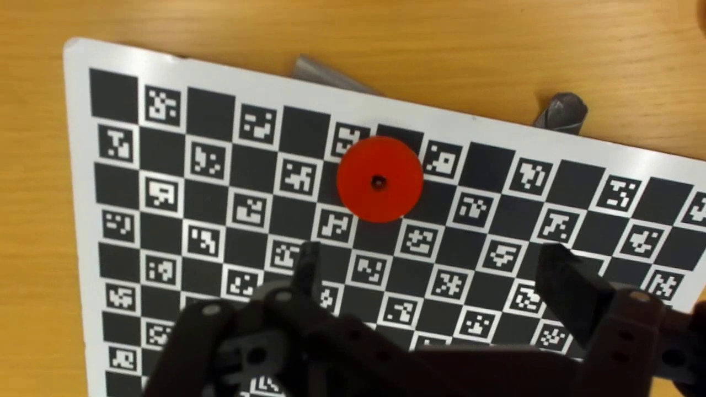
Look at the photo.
[request] Estimate the camera's range to the reddish-orange disc seen at <380, 163>.
[reply] 6.5 inches.
[request] Determine the distance from the reddish-orange disc seen at <380, 163> to the spot at pixel <659, 214>.
[reply] 5.1 inches.
[request] What's the camera's distance to the spot at pixel <321, 307>?
[reply] 4.3 inches.
[request] Which of the spot at pixel <657, 301> and the spot at pixel <589, 134> is at the front, depth-wise?
[reply] The spot at pixel <657, 301>.
[request] What depth would a depth sensor at the camera report for the spot at pixel <369, 367>?
[reply] 3.2 inches.
[request] distance the spot at pixel <657, 301> and the spot at pixel <369, 367>
[reply] 3.5 inches.
[request] Work out how far the spot at pixel <659, 214> is from the camera's viewpoint.
[reply] 7.1 inches.
[request] The spot at pixel <31, 209> — depth?
[reply] 8.1 inches.
